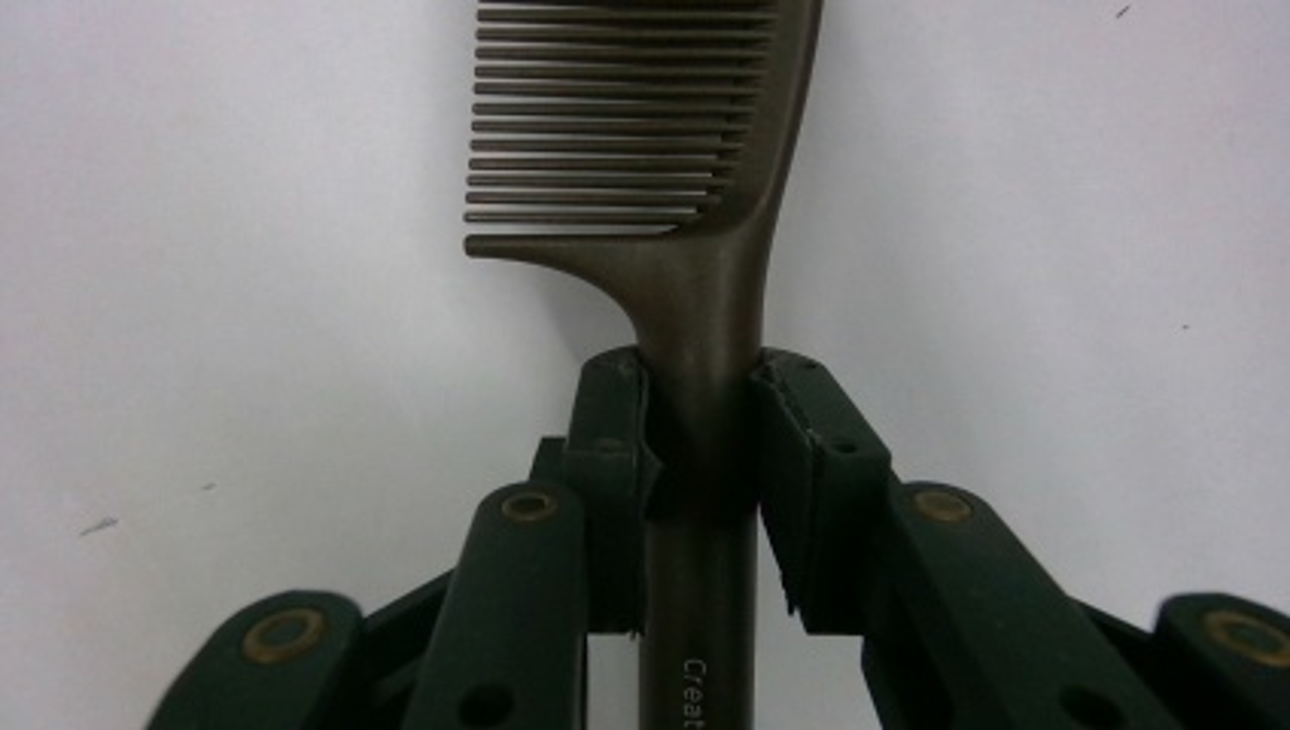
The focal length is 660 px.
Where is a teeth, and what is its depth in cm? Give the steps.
Position in the image: (619, 83)
Opposite edges: (479, 115), (749, 115)
Span in the image = 749 - 479 = 270 px
Real span ≈ 3.3 cm
Depth = focal length * real span / span in the image = 660 * 3.3 / 270 = 8.1 cm
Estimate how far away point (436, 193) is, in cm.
11.6
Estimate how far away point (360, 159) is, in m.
0.11
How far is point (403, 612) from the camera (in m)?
0.06
